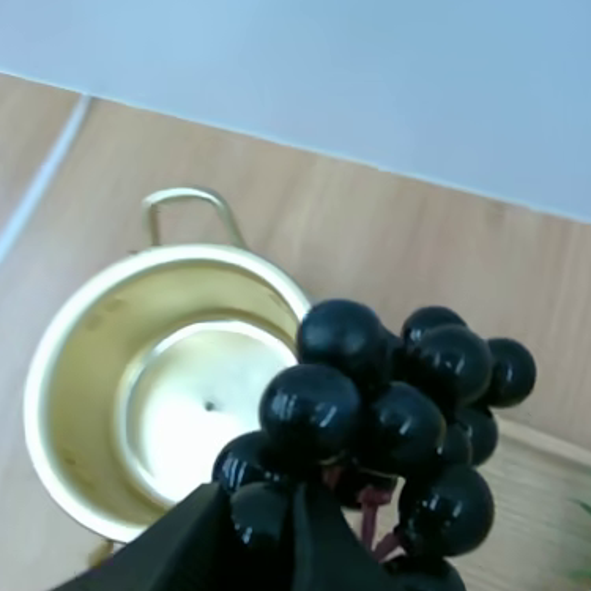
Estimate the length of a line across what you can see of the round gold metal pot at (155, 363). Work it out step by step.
Real size ~ 16.2 cm
Opposite edges: (56, 500), (248, 252)
Size in the image = sqrt((248 - 56)**2 + (500 - 252)**2) = 314 px
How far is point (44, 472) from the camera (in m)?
0.311
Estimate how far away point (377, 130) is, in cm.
39.2
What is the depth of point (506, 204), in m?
0.406
